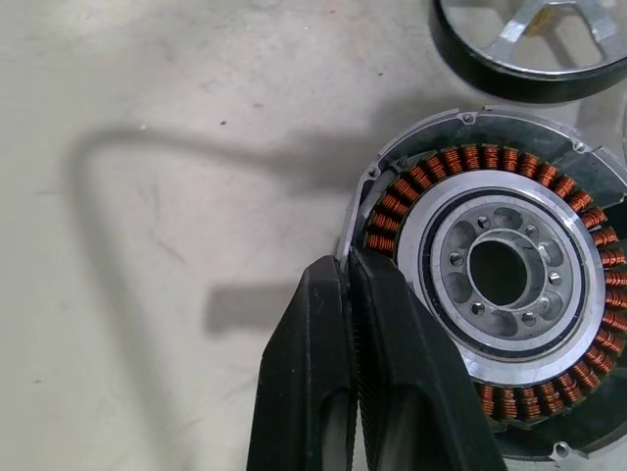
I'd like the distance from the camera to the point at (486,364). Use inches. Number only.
4
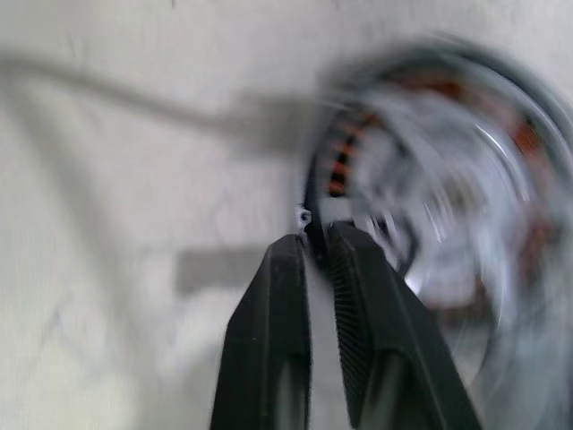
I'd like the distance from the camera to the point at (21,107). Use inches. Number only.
4
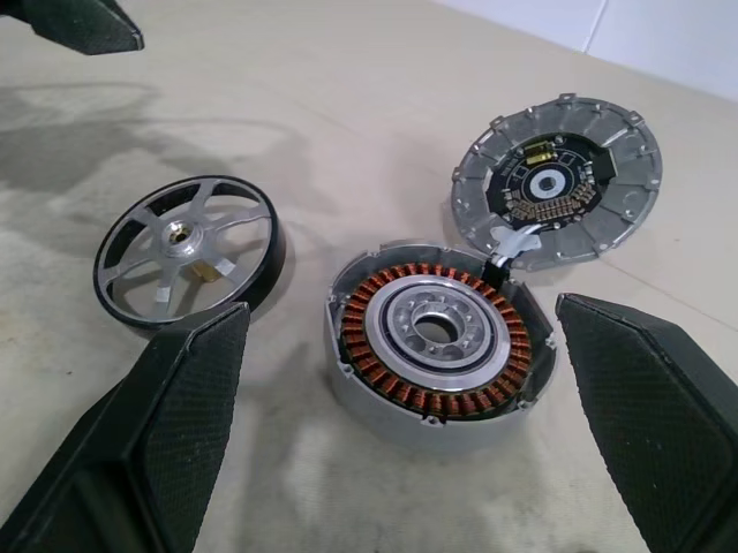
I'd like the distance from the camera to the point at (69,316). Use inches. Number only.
8
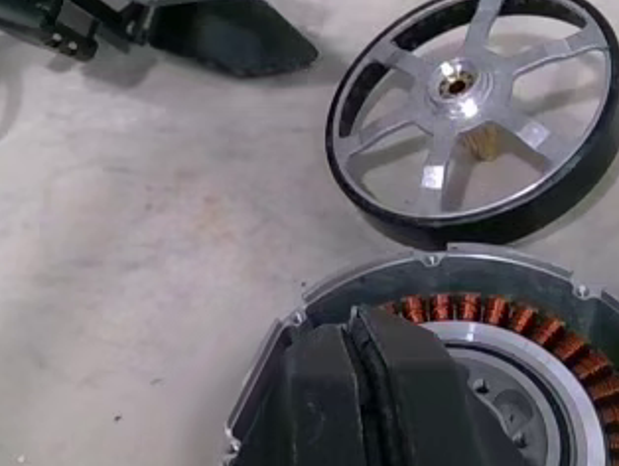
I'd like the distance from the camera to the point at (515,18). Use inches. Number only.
8
